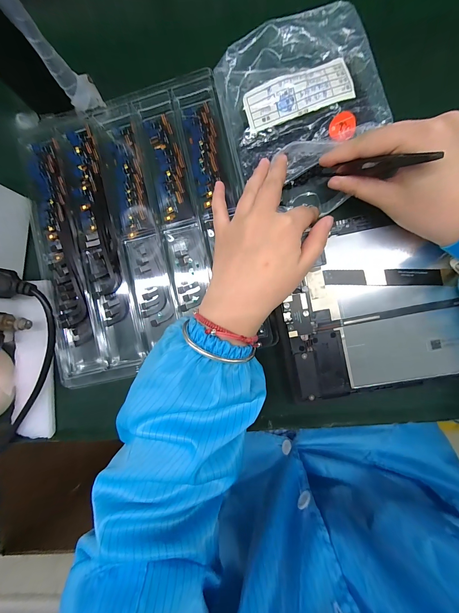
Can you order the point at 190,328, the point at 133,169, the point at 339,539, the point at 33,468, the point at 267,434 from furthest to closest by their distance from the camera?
1. the point at 33,468
2. the point at 267,434
3. the point at 133,169
4. the point at 339,539
5. the point at 190,328

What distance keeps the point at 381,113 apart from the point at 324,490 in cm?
38.3

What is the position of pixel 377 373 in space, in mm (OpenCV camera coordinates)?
(125, 56, 213)

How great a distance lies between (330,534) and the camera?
0.22 metres

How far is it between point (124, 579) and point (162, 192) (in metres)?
0.32

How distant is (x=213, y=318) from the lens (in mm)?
185

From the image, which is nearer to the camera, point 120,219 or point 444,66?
point 120,219

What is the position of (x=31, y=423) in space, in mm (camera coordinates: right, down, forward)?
(-203, 120, 258)

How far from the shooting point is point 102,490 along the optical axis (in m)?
0.21

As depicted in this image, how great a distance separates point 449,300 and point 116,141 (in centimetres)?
34.9

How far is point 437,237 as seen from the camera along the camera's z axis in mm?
182

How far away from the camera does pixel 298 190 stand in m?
0.25

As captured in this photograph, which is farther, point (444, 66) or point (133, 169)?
point (444, 66)

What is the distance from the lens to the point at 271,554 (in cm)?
21.2

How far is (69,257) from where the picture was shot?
0.26 metres

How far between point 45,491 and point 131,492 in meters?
0.53

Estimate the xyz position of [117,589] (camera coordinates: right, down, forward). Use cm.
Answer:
(-7.6, 19.1, 17.0)

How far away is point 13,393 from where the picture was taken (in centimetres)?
26.6

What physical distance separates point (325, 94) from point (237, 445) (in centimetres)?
31.6

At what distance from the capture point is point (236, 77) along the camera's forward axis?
239mm

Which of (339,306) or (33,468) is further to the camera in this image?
(33,468)

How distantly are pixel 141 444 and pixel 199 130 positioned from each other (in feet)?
0.99

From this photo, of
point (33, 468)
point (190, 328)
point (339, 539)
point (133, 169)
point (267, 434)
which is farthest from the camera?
point (33, 468)
